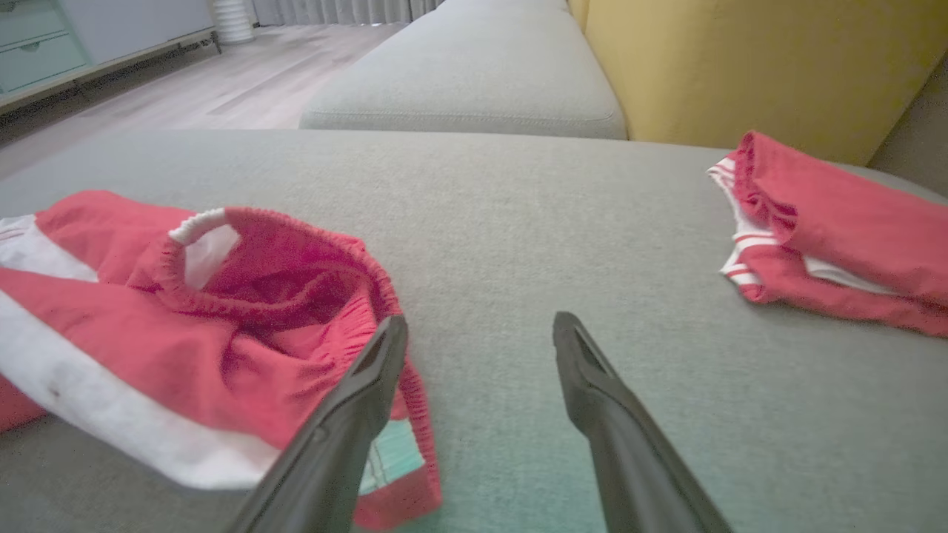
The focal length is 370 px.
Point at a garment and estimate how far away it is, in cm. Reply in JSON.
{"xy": [189, 323], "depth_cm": 13.6}
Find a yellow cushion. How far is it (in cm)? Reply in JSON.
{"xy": [804, 71], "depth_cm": 40.8}
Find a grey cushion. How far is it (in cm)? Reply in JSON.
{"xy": [518, 226], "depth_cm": 25.1}
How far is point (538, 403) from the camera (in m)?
0.17
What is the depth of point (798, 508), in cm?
13.8
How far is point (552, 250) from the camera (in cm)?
23.4
